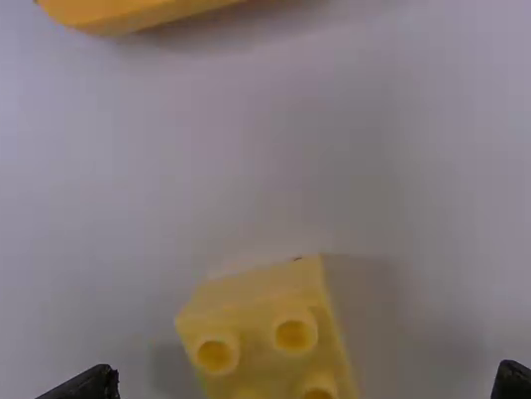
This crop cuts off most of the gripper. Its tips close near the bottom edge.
Q1. Does the yellow block @ (98, 17) appear on the left or right relative to the tool tip?
A1. left

Q2. up or down, gripper frame, gripper line to the yellow block @ (98, 17), how far
Answer in cm. Count up as positive.
A2. +7.9

